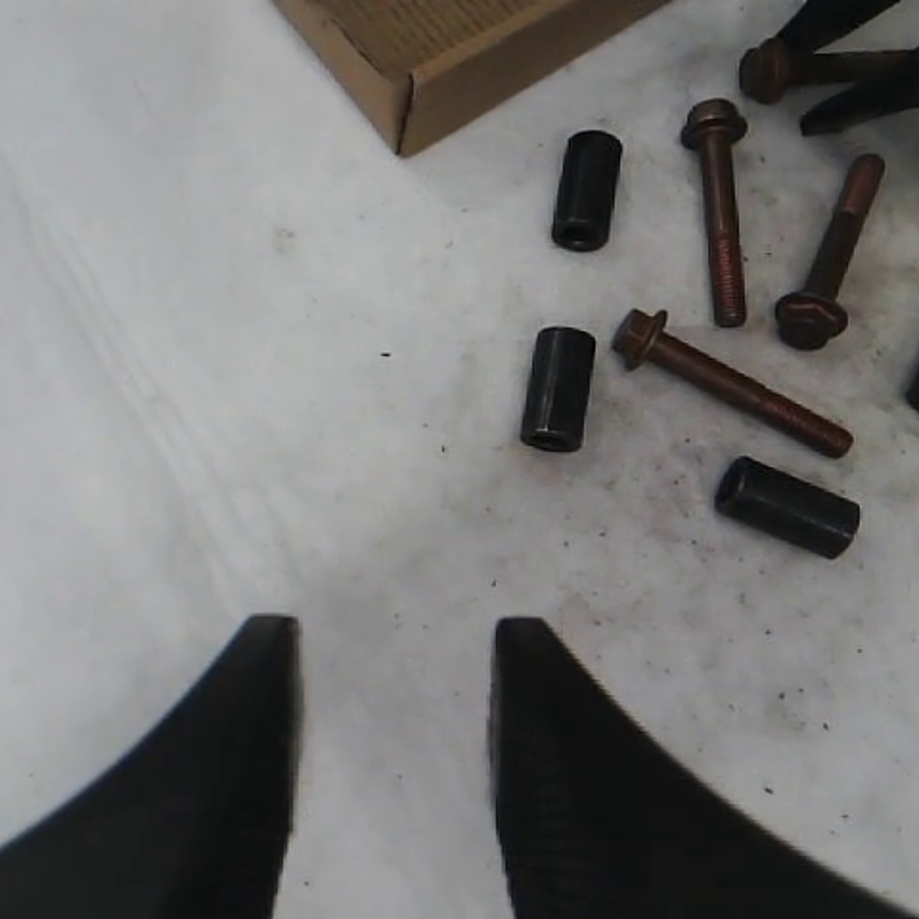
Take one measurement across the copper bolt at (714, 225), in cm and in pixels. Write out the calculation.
Real size ≈ 7.2 cm
Edges: (714, 100), (714, 320)
Size in the image = 320 − 100 = 220 px
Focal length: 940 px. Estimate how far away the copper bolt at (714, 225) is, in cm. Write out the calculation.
Depth = focal length × real size / size in the image = 940 × 7.2 / 220 = 30.8 cm
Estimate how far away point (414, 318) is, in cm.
28.5
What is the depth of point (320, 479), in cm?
26.8
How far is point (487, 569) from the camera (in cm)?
26.2
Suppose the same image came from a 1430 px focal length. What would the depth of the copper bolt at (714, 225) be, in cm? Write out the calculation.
Depth = focal length × real size / size in the image = 1430 × 7.2 / 220 = 46.8 cm
